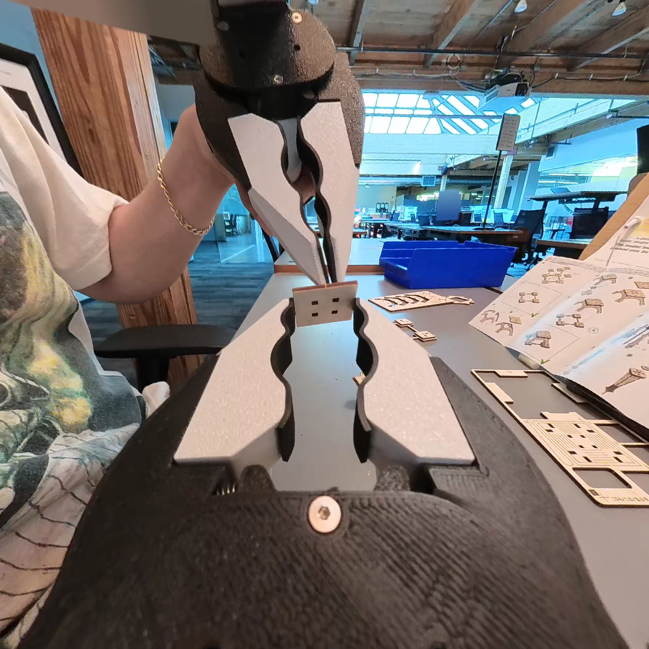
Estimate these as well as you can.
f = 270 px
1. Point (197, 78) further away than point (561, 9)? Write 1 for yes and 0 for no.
0
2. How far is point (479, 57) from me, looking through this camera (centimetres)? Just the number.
433.5
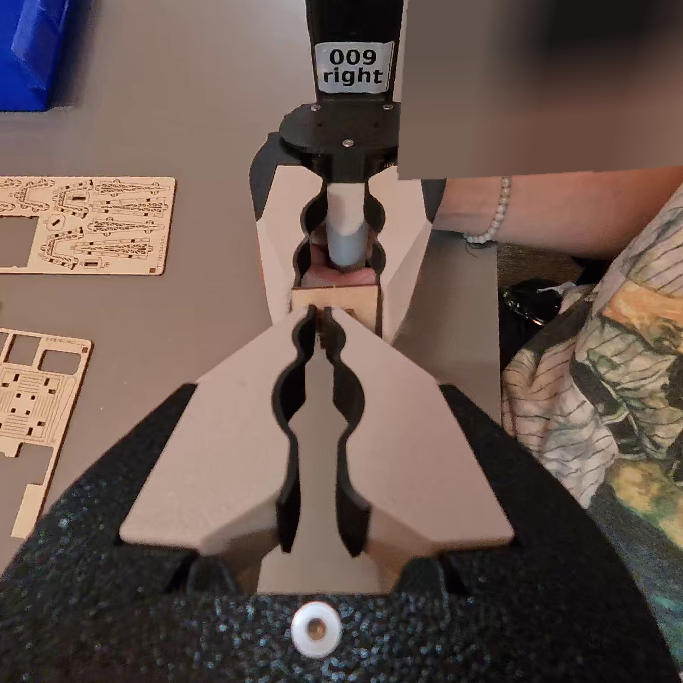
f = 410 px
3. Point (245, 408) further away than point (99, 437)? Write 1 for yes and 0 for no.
0
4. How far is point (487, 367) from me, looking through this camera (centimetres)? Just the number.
30.4
